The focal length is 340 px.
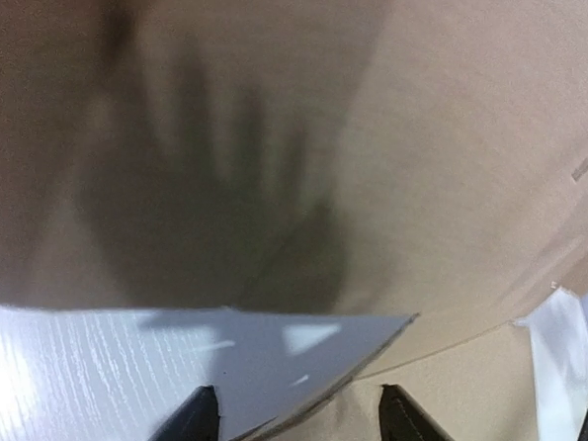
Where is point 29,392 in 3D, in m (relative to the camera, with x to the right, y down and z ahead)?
(-0.114, 0.074, 0.102)

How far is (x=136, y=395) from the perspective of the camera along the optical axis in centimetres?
12.8

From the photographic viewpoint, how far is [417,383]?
206 mm

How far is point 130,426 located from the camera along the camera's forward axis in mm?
120

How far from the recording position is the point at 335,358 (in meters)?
0.194

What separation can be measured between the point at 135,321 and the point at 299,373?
0.311 ft

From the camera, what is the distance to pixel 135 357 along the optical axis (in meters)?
0.136

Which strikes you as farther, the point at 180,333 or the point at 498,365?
the point at 498,365

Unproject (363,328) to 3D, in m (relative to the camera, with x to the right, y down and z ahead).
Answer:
(0.045, 0.070, 0.211)

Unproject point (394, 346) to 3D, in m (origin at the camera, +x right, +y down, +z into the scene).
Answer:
(0.069, 0.085, 0.213)

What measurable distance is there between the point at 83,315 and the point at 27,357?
0.035 m

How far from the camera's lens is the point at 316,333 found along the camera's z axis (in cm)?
19.6

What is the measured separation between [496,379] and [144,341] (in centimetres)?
29.3

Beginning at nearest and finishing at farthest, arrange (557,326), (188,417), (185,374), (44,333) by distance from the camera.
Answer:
1. (188,417)
2. (44,333)
3. (185,374)
4. (557,326)

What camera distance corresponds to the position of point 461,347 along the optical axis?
242 millimetres

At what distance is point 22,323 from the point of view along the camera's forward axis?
112 mm

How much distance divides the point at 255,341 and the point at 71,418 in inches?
4.08

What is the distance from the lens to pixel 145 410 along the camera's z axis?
127 millimetres

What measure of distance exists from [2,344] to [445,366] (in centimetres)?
27.8

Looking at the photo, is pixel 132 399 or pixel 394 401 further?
pixel 132 399

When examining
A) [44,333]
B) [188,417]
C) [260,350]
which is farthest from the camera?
[260,350]

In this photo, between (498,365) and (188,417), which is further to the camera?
(498,365)

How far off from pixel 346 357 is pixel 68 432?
0.525 feet
